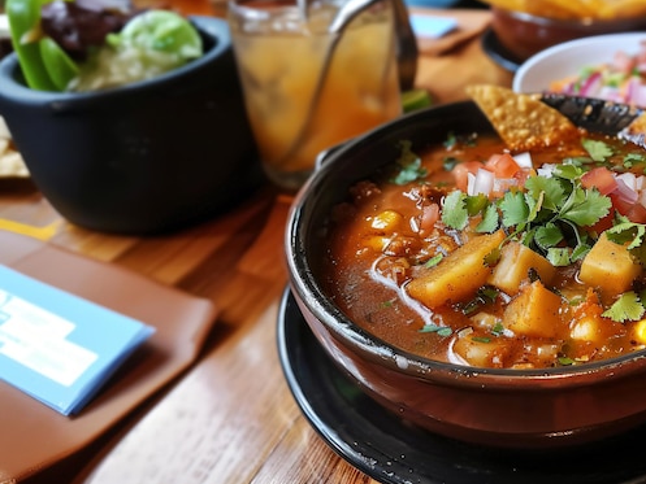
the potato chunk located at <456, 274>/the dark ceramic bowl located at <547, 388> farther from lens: potato chunk
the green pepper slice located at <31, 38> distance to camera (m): 0.48
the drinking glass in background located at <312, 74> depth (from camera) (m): 0.50
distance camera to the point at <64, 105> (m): 0.46
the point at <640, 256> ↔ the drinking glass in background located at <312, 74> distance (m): 0.21
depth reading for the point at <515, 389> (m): 0.31
